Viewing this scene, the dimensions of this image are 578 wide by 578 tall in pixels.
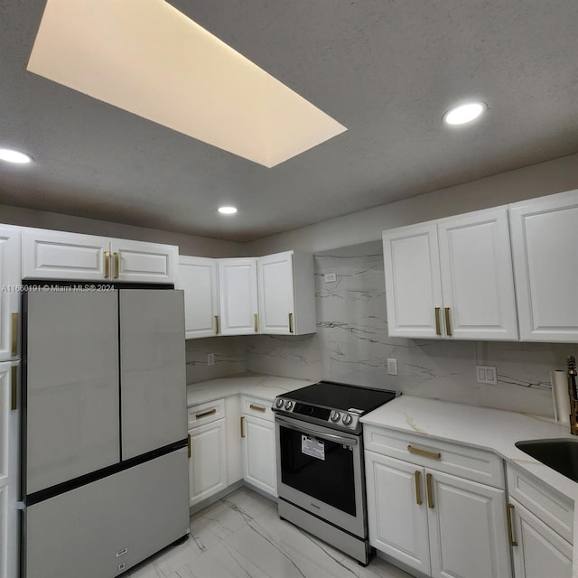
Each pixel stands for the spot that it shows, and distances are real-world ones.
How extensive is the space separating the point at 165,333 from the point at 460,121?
85.4 inches

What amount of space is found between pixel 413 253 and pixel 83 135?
6.46 ft

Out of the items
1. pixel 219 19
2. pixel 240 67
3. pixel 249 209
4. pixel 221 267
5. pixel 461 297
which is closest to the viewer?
pixel 219 19

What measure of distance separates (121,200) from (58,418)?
1450mm

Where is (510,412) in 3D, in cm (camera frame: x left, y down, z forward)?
(-141, 78, 203)

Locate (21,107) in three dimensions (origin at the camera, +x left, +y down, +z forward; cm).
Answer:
(103, -70, 123)

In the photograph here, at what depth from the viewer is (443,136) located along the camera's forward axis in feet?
5.29

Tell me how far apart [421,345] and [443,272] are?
2.16 feet

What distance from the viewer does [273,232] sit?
11.4 feet

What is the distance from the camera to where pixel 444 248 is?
2.04 meters

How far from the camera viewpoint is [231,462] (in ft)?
9.30

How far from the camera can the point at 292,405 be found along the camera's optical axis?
243cm

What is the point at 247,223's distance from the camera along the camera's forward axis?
10.0 ft

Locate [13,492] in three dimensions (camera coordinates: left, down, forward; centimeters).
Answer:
(145, 108, 170)

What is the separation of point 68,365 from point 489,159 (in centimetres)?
273

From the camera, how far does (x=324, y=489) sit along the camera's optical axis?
2.24 meters

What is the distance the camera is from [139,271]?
2291 millimetres

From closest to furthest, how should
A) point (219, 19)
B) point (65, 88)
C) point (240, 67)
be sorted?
point (219, 19)
point (65, 88)
point (240, 67)

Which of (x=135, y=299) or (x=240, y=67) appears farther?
(x=135, y=299)

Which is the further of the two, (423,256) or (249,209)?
(249,209)

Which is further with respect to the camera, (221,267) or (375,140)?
(221,267)

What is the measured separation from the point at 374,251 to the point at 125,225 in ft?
7.27

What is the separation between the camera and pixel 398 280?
226 cm
